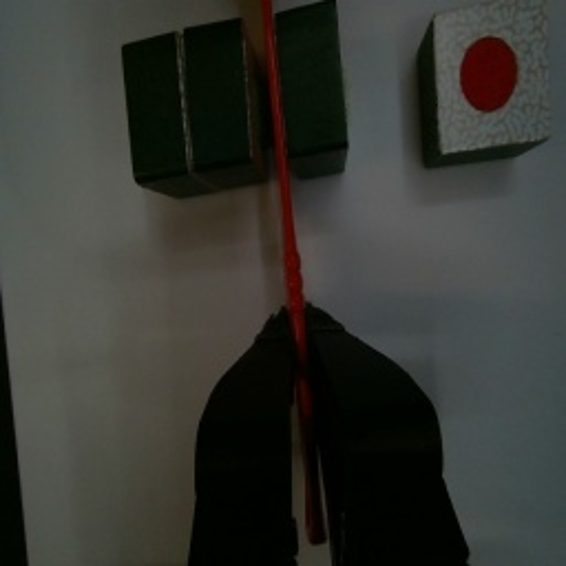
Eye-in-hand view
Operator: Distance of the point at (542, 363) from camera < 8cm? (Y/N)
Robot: N
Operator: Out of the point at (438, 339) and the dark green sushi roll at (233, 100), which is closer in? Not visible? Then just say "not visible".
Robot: the dark green sushi roll at (233, 100)
